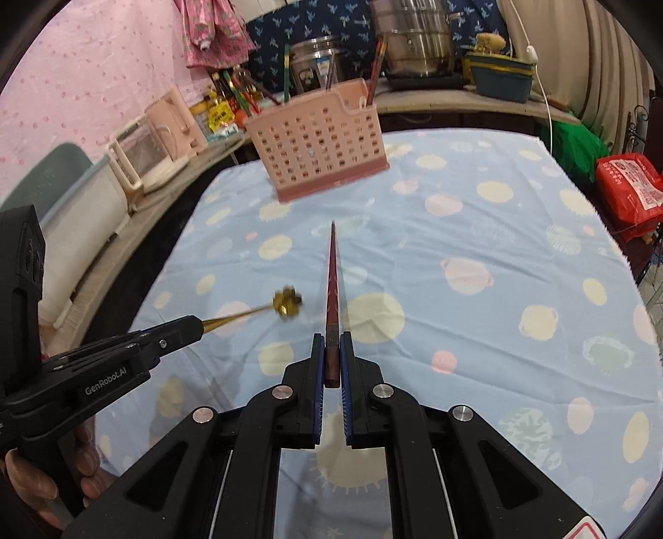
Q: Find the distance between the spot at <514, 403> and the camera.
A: 13.3 centimetres
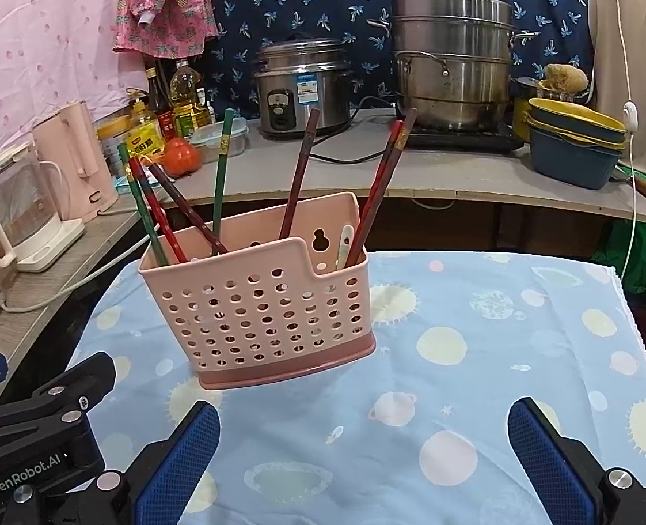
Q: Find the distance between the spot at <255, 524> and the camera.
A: 21.7 centimetres
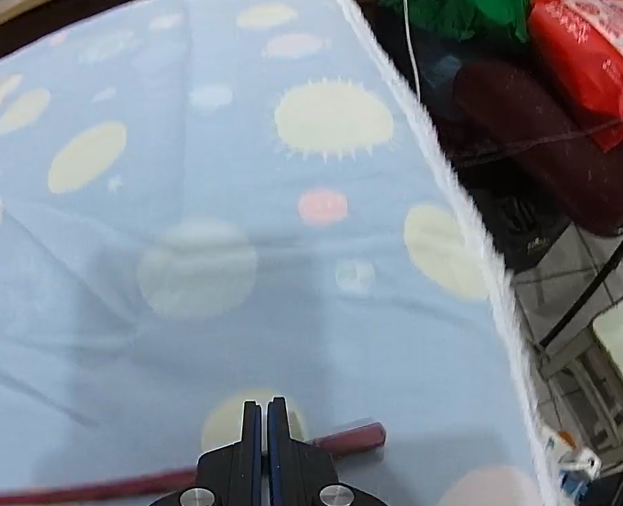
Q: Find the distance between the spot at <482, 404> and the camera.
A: 12.8 centimetres
